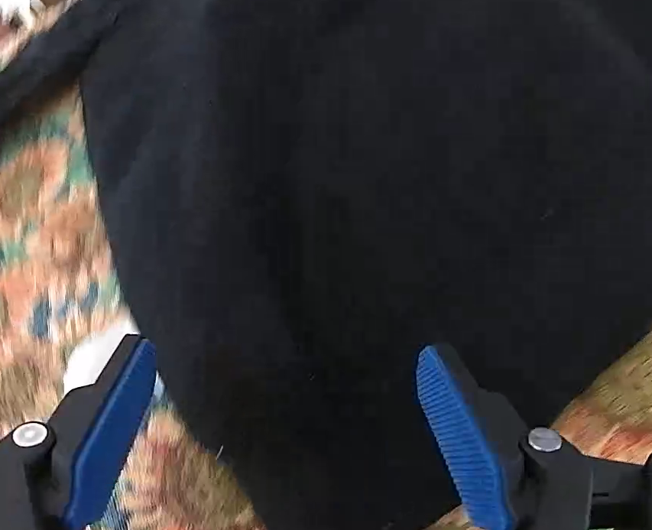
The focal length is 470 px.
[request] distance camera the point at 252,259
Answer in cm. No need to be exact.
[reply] 17 cm or so.
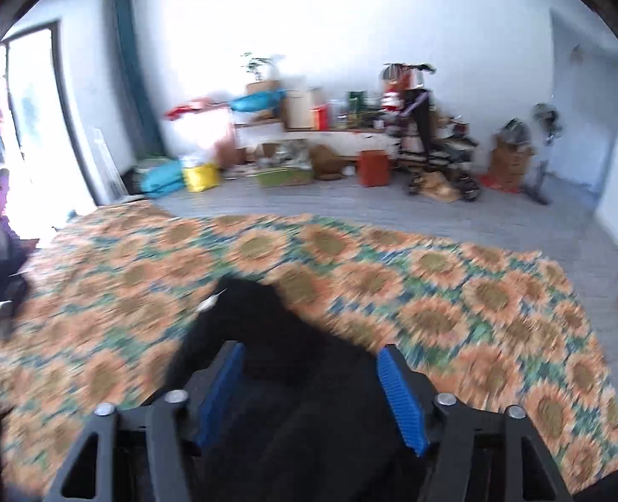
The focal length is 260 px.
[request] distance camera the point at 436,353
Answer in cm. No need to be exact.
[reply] 20 cm or so.
